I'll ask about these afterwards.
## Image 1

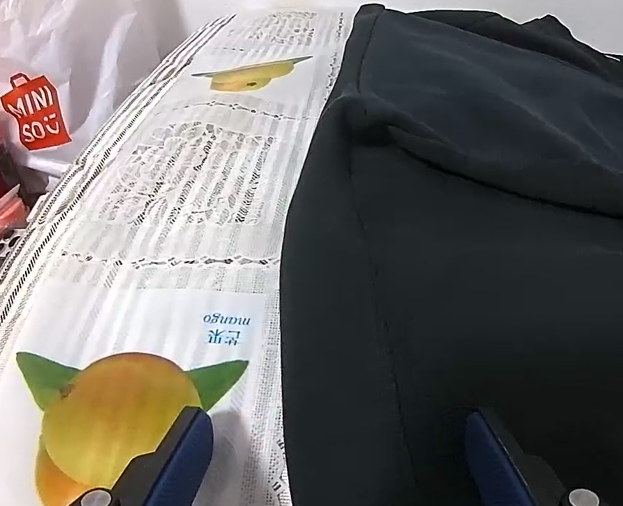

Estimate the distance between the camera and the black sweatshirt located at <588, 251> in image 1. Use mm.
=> The camera is 147 millimeters from the black sweatshirt located at <588, 251> in image 1.
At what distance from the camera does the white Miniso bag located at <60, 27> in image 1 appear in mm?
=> 333 millimeters from the camera.
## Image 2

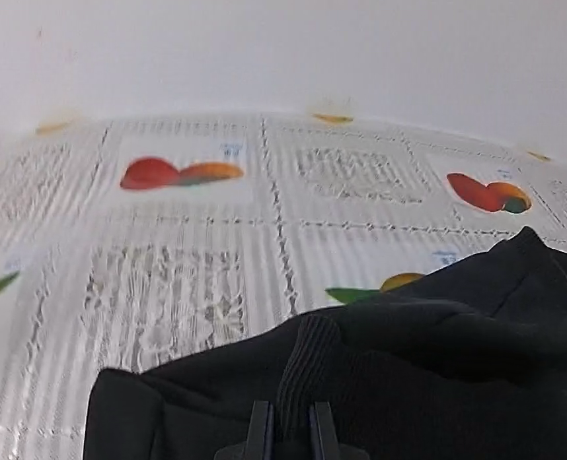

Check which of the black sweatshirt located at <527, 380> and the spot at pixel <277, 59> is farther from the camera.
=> The spot at pixel <277, 59>, by depth.
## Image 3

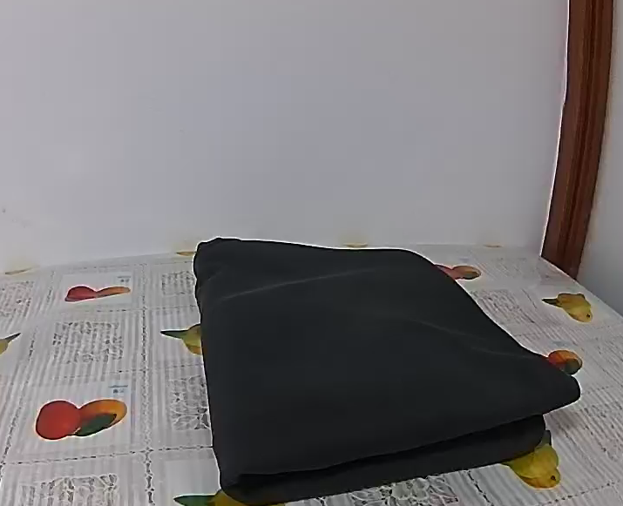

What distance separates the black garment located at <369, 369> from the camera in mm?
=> Maybe 406 millimeters.
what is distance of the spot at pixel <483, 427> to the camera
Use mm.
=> Somewhere near 363 millimeters.
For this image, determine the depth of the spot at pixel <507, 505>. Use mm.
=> Roughly 344 millimeters from the viewpoint.
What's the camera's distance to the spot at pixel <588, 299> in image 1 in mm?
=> Around 130 millimeters.
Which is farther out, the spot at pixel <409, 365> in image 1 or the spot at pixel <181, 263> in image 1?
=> It would be the spot at pixel <181, 263> in image 1.
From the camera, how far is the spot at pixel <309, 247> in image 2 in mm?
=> 212 millimeters.
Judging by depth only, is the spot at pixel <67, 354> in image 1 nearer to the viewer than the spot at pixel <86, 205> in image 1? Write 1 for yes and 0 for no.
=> 1
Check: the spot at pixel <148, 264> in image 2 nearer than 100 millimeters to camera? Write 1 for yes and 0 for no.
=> 0
